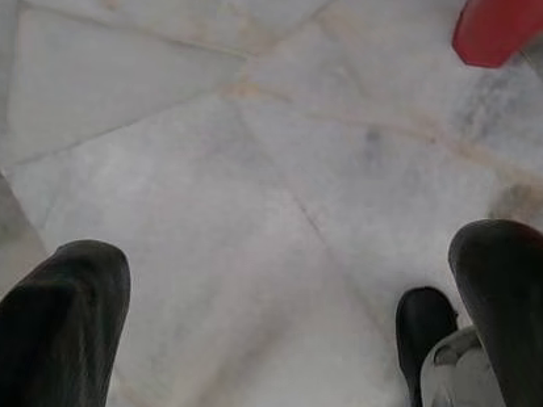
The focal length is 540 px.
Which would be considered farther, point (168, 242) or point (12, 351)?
point (168, 242)

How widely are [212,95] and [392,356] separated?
15.48 inches

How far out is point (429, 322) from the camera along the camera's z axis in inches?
23.56

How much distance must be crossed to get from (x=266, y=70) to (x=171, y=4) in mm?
156

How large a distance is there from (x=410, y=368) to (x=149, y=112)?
452 mm

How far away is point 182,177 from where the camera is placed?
0.692 m

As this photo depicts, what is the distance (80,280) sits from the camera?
0.079 meters

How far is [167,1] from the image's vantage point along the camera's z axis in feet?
2.344

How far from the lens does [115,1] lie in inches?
28.57

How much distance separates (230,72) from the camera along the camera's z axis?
695 mm

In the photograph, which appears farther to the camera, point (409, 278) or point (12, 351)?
point (409, 278)

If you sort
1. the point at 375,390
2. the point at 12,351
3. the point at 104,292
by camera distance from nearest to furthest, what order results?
the point at 12,351 → the point at 104,292 → the point at 375,390

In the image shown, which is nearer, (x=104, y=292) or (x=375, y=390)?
(x=104, y=292)

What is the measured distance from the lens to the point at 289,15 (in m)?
0.690

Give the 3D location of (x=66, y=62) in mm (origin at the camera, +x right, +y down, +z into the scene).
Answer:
(-277, -190, 730)

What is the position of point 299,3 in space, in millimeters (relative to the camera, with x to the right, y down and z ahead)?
(34, -251, 690)

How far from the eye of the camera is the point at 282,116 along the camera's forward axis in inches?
26.83

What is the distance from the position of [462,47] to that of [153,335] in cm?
51.4

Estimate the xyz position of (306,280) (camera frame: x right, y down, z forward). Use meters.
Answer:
(0.043, 0.095, 0.657)

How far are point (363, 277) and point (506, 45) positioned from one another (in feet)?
0.987

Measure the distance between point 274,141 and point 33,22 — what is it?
377 millimetres

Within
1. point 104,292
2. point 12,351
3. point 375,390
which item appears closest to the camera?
point 12,351

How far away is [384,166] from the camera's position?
65.9 cm
